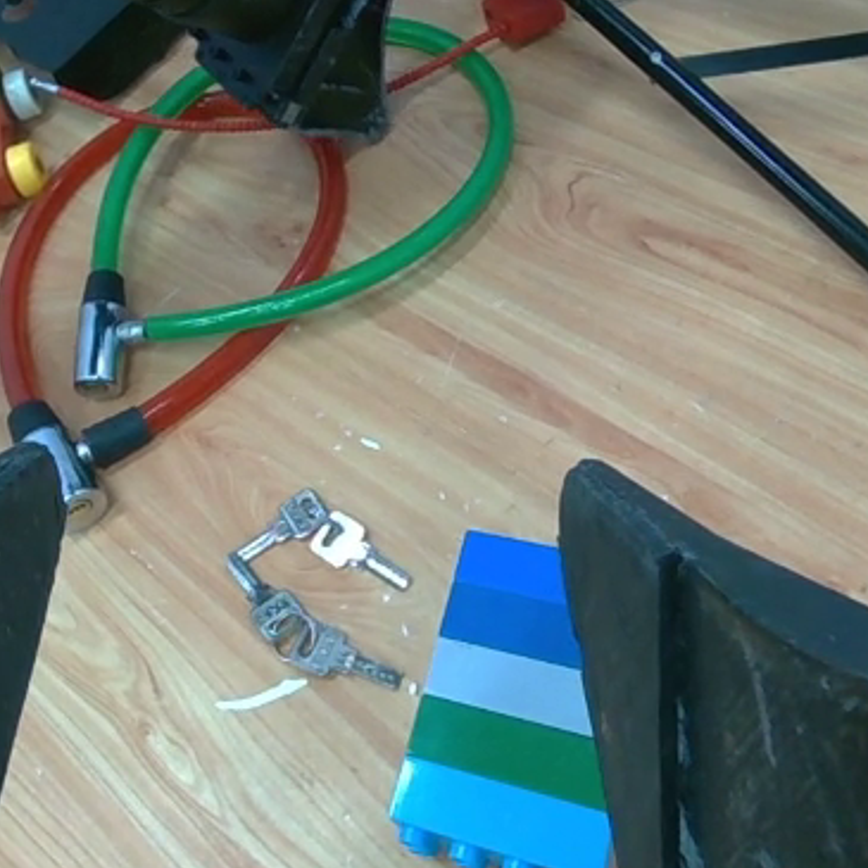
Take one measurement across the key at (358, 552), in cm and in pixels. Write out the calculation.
Real span ≈ 3.9 cm
Endpoints: (325, 531), (408, 586)
Span in pixels = √((408 - 325)² + (586 - 531)²) = 100 px
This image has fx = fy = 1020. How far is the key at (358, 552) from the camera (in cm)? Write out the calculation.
Depth = focal length × real span / span in pixels = 1020 × 3.9 / 100 = 39.8 cm
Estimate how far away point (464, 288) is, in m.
0.45
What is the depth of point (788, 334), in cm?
40.1
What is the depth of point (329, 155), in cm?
50.3
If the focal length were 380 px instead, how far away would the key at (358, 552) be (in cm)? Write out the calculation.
Depth = focal length × real span / span in pixels = 380 × 3.9 / 100 = 14.8 cm
